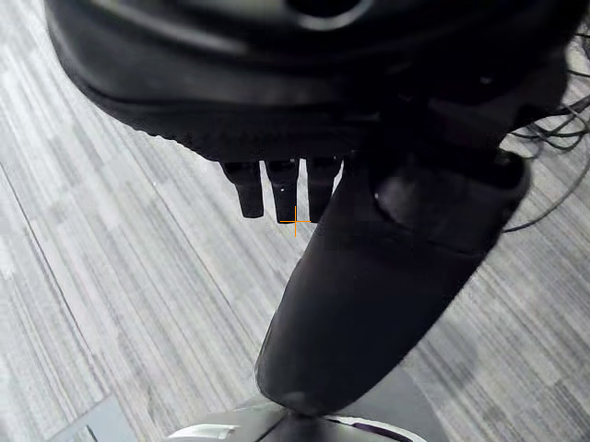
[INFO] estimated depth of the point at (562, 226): 21 inches
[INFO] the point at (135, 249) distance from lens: 26 inches
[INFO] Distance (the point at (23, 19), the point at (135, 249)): 34 inches
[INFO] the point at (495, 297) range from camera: 20 inches
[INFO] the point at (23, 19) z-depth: 33 inches
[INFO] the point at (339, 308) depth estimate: 3 inches
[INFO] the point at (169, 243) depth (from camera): 26 inches
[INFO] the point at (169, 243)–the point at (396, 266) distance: 27 inches
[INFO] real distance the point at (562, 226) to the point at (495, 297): 7 inches
